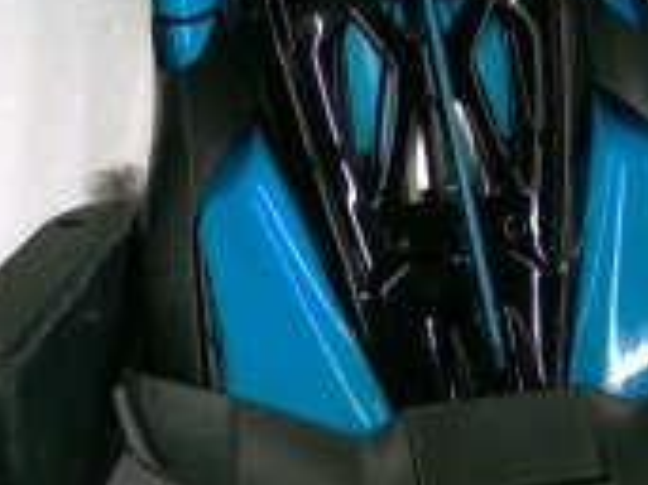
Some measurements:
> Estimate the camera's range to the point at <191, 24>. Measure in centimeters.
About 8.5 cm.
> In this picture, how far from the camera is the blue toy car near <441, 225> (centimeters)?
I'd say 7.6 cm.
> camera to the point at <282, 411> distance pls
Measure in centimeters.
6.6 cm or so.
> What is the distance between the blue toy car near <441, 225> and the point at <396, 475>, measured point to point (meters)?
Somewhere around 0.024 m.
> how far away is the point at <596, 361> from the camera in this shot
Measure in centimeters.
7.3 cm from the camera.
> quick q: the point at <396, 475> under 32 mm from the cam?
nope
